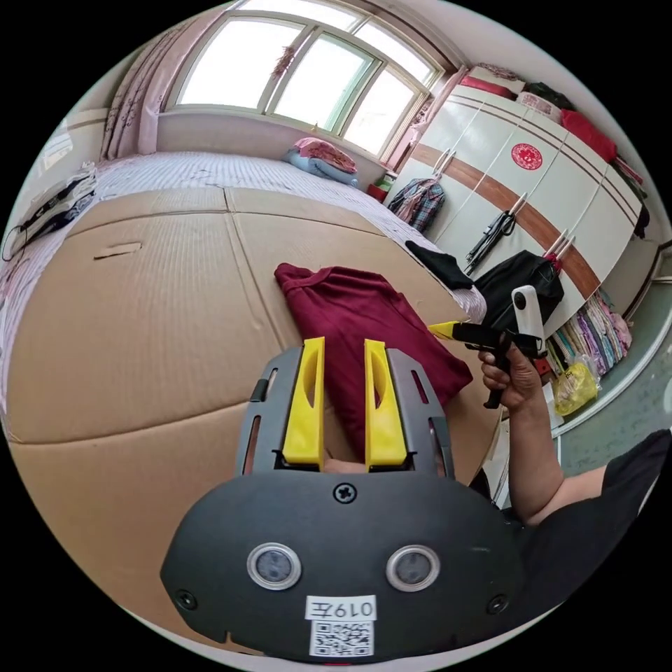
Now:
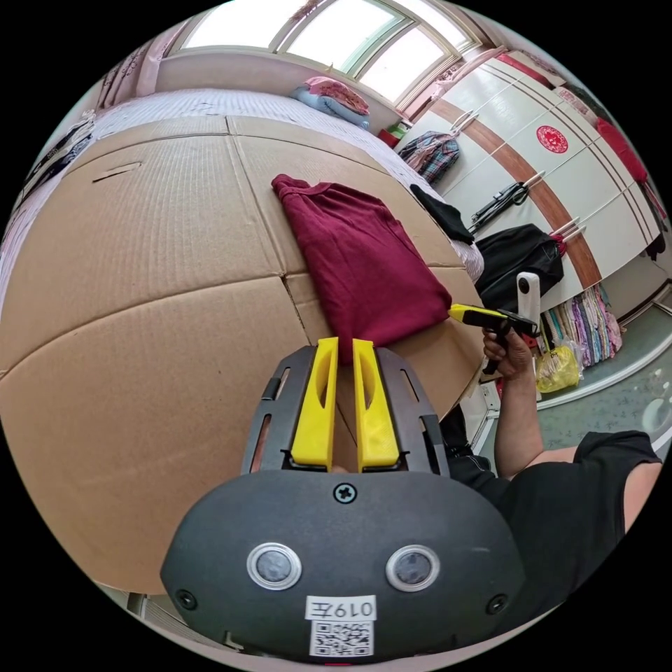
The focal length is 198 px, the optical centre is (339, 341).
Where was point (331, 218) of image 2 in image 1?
[335, 308]
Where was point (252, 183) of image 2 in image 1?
[255, 274]
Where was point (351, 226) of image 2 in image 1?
[356, 314]
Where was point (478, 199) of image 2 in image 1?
[469, 238]
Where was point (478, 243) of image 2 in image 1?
[476, 283]
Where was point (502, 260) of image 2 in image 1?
[502, 294]
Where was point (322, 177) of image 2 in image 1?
[322, 257]
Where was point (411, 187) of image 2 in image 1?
[407, 243]
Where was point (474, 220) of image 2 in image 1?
[469, 259]
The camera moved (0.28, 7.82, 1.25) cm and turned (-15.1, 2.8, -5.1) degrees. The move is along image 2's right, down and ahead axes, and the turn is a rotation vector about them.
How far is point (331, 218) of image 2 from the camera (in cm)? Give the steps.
Same point in image 1: (335, 308)
Lens distortion: too large to triangulate
Depth ≈ 34.1 cm
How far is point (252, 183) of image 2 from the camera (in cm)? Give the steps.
Same point in image 1: (255, 274)
Lens distortion: too large to triangulate
Depth ≈ 30.5 cm
